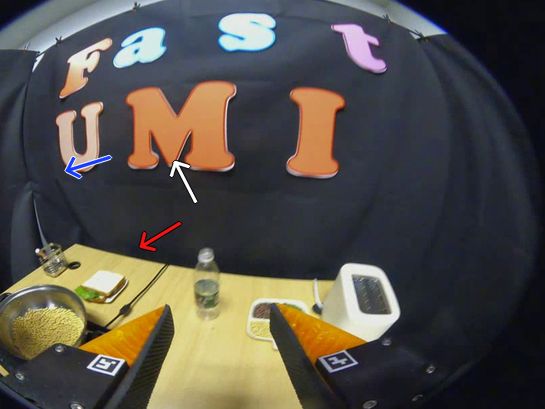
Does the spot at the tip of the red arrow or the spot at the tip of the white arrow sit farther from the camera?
The spot at the tip of the red arrow, by depth.
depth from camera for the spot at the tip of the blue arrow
Maybe 51.9 centimetres.
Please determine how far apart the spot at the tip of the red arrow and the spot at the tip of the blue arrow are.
Best guess: 43.1 centimetres.
